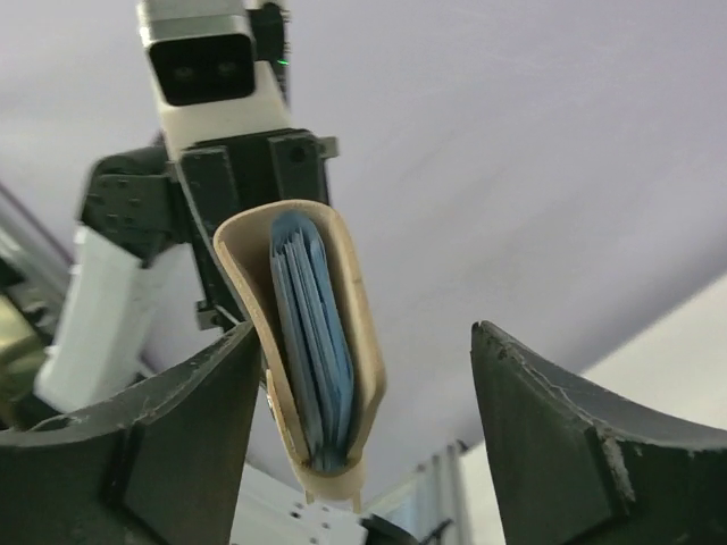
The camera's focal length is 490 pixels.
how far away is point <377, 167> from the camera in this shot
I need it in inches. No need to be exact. 26
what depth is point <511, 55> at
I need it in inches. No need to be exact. 24
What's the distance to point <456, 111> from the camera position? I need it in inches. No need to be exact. 25
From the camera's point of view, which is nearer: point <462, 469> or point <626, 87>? point <626, 87>
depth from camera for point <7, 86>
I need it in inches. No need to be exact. 27
